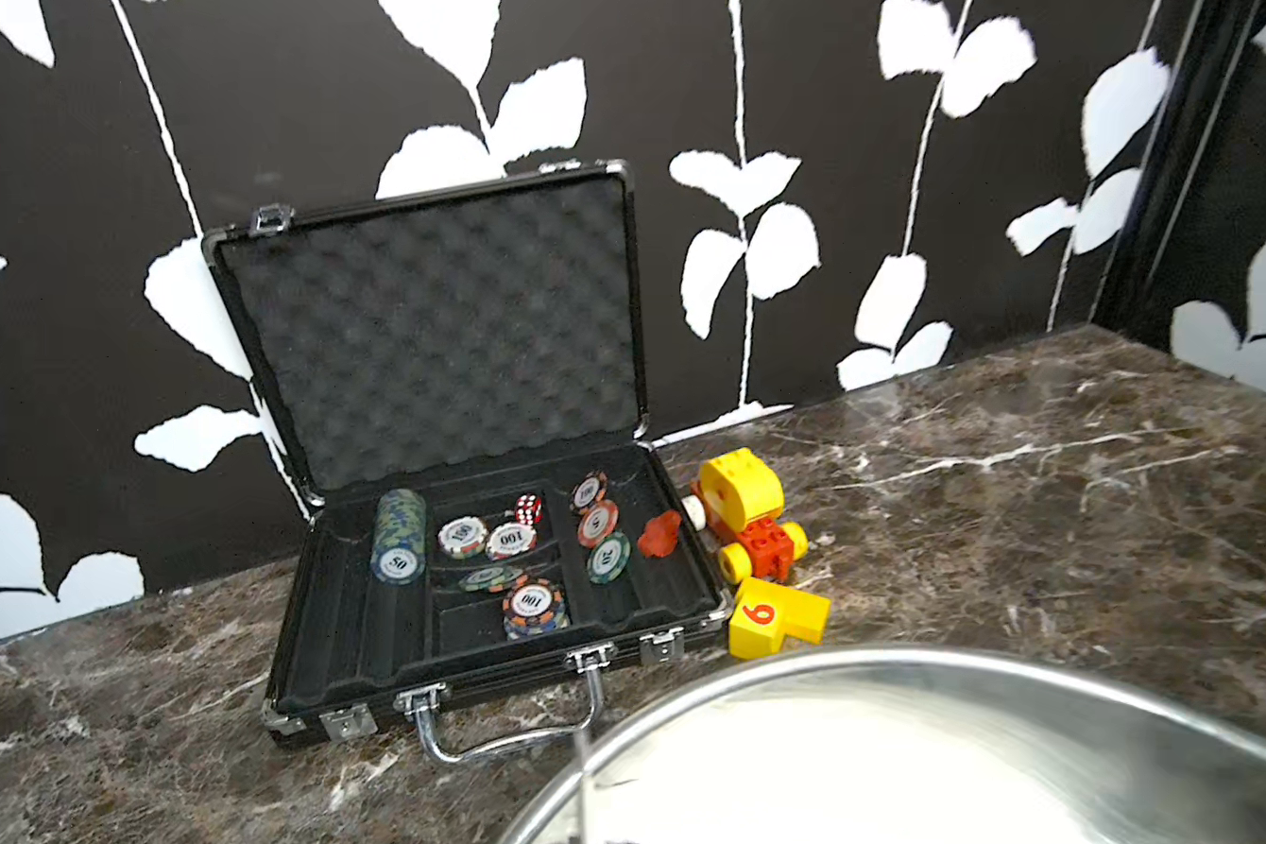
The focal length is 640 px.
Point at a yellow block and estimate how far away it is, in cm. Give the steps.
Pixel: (778, 613)
Endpoints: (733, 614), (821, 637)
Size in the image = √((821 - 733)² + (637 - 614)²) = 91 px
Real size ≈ 6.1 cm
Depth = focal length · real size / size in the image = 640 · 6.1 / 91 = 42.9 cm
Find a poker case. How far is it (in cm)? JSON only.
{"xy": [437, 322], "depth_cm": 48.6}
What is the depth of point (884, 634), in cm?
41.6
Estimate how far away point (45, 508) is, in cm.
50.5
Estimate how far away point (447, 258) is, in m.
0.464
